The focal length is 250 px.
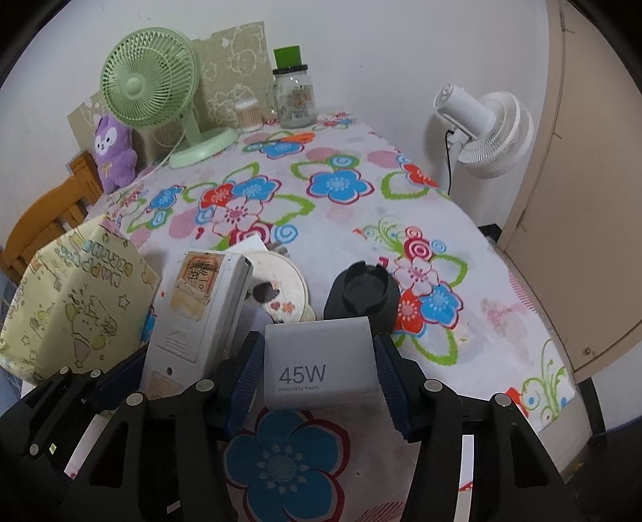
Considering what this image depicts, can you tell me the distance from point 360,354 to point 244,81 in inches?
25.12

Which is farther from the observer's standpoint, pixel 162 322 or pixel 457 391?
pixel 457 391

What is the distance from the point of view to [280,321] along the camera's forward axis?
168 millimetres

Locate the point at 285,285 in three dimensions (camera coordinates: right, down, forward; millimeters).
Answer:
(-24, 7, 176)

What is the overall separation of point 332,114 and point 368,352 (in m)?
0.573

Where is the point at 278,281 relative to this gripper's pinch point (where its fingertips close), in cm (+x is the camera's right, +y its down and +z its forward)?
(-3.0, -3.2, 4.8)

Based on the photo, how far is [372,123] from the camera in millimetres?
600

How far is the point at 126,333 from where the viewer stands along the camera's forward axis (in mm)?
162

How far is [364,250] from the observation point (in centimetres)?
21.8

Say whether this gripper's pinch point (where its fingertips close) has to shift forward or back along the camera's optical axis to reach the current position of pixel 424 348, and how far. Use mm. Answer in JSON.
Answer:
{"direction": "forward", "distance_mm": 28}

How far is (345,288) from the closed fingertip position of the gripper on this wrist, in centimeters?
6.3

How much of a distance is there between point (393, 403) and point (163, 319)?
12.0cm

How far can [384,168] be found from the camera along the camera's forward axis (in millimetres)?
309

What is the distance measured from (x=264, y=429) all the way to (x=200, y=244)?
7.93 inches

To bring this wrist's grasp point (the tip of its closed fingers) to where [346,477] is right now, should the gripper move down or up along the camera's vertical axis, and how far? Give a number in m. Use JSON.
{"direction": "down", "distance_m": 0.084}

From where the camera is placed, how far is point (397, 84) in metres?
0.510

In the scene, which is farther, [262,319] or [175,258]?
[175,258]

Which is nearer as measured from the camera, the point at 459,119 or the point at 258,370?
the point at 258,370

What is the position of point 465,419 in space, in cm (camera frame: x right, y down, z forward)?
(4.8, 4.7, 6.0)

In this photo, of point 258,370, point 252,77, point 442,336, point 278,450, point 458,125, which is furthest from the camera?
point 458,125

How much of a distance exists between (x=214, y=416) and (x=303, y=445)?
0.088 meters

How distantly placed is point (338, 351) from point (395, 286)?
88 mm

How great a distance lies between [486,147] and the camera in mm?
453

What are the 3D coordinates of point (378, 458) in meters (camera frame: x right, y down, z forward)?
(0.036, 0.110, 0.115)

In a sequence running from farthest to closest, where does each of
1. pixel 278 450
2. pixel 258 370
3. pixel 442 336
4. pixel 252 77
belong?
pixel 252 77, pixel 442 336, pixel 278 450, pixel 258 370

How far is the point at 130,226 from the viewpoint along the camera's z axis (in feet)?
1.020

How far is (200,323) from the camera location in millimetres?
110
